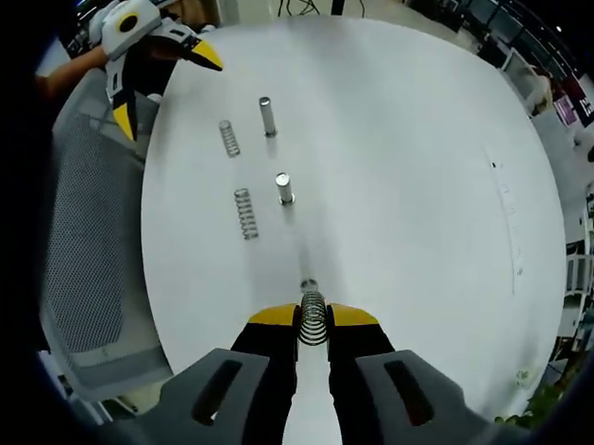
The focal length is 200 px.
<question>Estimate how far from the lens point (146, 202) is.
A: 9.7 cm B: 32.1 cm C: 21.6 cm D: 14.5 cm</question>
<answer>C</answer>
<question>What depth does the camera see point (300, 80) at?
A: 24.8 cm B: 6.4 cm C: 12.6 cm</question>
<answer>A</answer>
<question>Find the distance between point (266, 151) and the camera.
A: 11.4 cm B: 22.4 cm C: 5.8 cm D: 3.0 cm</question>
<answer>B</answer>
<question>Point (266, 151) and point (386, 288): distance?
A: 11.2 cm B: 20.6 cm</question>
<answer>B</answer>
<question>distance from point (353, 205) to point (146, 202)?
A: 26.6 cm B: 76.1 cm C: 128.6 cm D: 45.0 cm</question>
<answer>A</answer>
